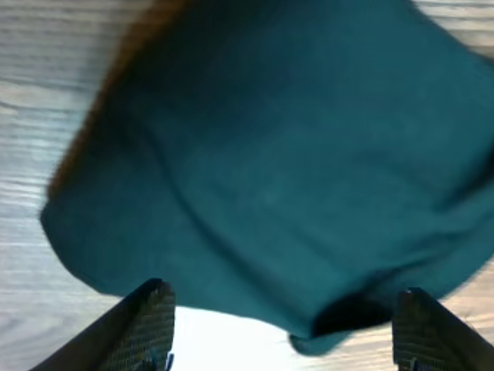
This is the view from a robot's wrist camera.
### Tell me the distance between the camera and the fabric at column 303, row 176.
23.0cm

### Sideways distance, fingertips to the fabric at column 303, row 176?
right 0.9cm

